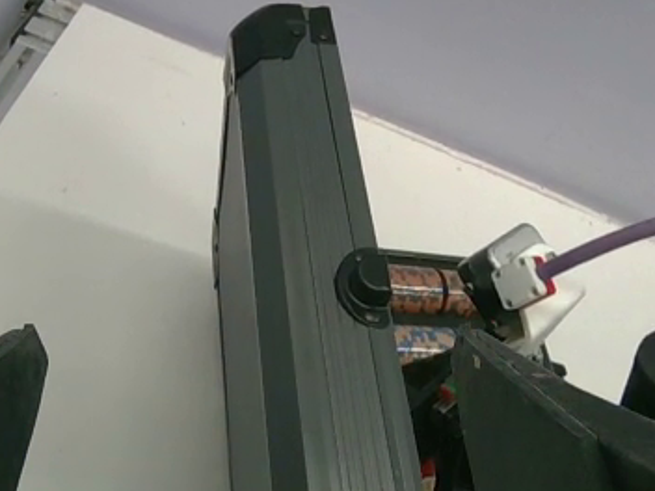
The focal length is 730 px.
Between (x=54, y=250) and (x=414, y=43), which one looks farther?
(x=414, y=43)

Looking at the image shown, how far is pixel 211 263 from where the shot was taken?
0.558 m

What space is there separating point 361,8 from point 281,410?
0.482 meters

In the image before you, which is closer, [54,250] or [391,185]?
[54,250]

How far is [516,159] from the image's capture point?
73.7 cm

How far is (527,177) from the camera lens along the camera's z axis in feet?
2.466

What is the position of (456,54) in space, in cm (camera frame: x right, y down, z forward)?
(11.4, -17.0, 66.1)

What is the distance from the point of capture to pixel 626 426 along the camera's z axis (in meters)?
0.096

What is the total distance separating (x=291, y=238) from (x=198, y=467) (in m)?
0.248

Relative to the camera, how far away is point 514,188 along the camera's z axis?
0.740m

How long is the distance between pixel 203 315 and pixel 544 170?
39.2 cm

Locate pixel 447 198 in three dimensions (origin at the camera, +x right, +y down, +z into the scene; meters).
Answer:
(0.111, -0.044, 0.696)

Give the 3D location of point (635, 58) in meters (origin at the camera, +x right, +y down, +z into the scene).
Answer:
(0.261, -0.159, 0.639)

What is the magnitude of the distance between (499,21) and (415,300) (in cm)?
26.4

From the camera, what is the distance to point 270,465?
0.234m

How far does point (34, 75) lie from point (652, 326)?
60.2 centimetres

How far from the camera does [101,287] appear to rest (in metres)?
0.512

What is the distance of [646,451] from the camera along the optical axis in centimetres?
8.7

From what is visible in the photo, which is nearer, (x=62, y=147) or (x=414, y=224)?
(x=62, y=147)

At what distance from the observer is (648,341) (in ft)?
0.994

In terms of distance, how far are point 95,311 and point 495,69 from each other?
1.339ft

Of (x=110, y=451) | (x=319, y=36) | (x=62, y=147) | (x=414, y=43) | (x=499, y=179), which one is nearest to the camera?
(x=319, y=36)

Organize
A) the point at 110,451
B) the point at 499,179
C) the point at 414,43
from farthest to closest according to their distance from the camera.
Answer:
the point at 499,179, the point at 414,43, the point at 110,451
